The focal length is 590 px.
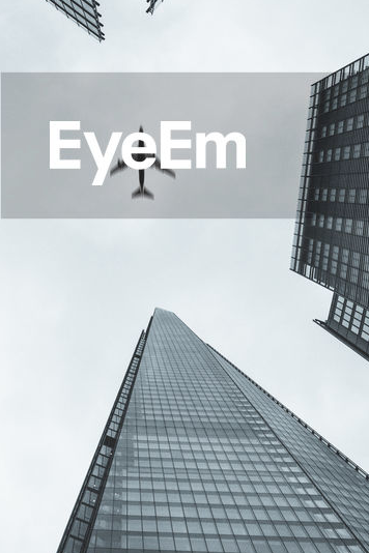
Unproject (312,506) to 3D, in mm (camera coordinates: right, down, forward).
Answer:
(10115, 17880, 55258)

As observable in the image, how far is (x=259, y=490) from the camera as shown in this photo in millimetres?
57863

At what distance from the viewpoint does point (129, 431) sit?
72.2m

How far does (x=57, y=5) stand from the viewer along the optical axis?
55.7 meters

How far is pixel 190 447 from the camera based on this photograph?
225 feet

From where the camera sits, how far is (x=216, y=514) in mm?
50876

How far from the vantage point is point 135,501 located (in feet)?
169

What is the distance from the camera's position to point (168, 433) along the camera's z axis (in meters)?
72.8

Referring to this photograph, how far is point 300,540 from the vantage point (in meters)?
48.0

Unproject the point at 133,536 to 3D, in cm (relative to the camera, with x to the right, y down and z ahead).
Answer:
(-379, 1691, 4512)

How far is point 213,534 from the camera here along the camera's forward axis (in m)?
46.8

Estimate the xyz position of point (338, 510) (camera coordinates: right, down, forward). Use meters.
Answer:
(12.99, 19.23, 58.96)
